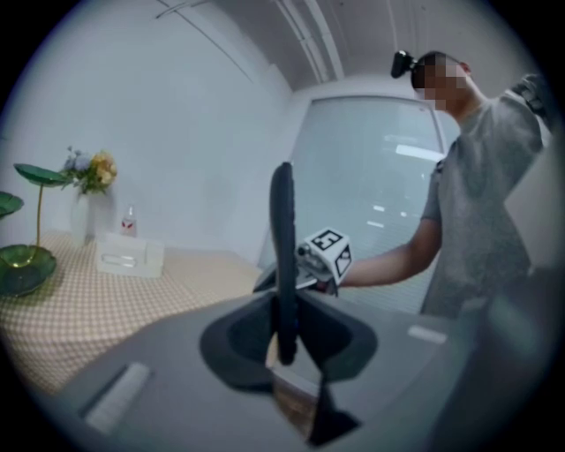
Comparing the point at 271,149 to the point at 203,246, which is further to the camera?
the point at 271,149

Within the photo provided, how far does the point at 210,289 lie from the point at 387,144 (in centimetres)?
127.9

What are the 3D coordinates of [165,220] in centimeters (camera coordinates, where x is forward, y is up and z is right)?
(62.0, 3.2, -68.4)

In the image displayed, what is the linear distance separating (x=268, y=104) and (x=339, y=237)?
1.40 meters

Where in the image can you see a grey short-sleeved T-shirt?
(481, 204)

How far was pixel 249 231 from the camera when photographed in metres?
1.03

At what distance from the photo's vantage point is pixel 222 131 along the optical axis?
30.14 inches

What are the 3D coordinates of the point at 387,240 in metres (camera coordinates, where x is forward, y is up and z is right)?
(0.610, -0.080, 0.552)

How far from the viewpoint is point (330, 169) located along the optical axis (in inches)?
32.78

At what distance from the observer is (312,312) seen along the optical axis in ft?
0.25

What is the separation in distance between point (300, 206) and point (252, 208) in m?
0.41

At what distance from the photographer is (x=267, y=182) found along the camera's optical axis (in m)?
1.04

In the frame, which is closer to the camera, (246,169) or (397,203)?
(397,203)

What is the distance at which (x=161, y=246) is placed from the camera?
0.42 meters

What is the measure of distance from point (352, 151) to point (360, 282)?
33.87 inches

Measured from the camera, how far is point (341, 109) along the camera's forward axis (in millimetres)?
874

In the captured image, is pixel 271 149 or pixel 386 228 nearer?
pixel 386 228

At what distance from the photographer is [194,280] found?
0.47m
